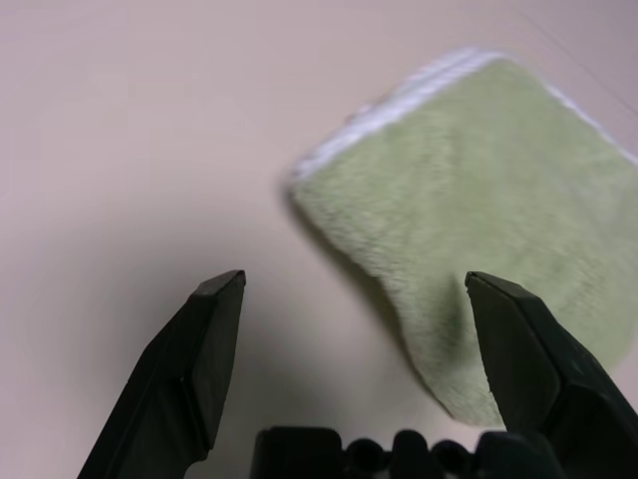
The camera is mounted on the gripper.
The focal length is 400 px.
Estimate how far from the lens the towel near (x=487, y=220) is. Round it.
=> about 17 centimeters
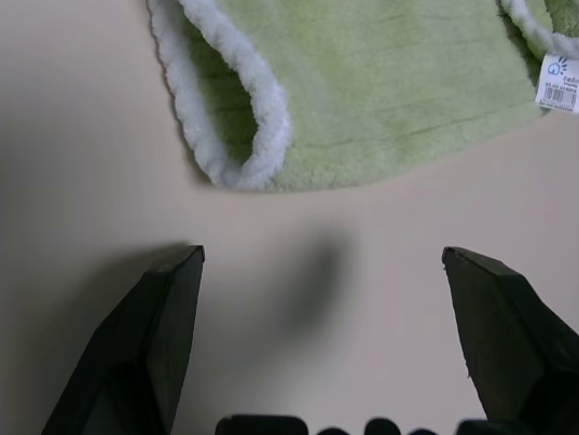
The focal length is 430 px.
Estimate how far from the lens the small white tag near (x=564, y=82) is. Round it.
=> about 18 centimeters
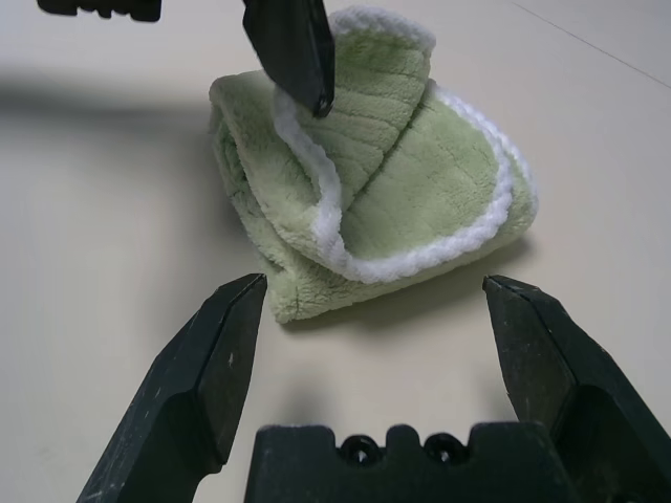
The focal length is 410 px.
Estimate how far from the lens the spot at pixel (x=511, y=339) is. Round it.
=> about 10 centimeters
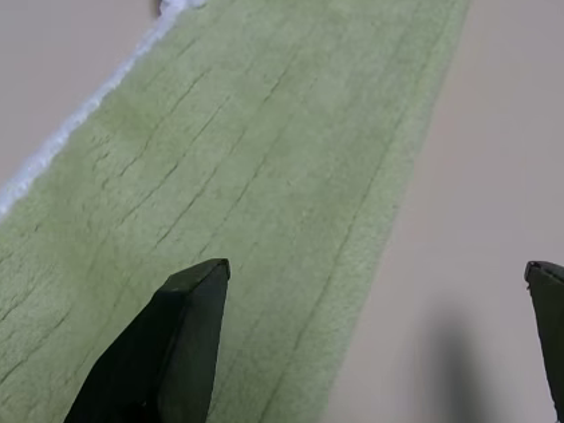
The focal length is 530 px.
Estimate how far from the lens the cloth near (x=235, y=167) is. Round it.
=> about 18 centimeters
